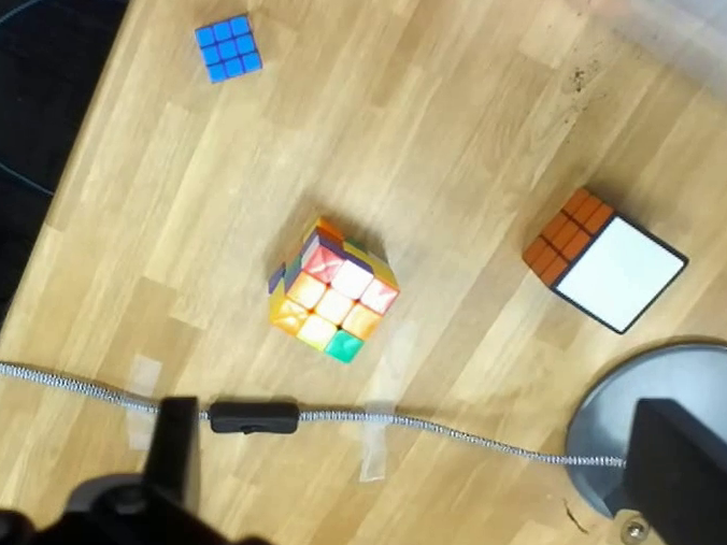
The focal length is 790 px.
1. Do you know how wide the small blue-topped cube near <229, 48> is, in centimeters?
2.9
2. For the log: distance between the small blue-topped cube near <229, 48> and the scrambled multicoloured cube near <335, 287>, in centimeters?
14.1
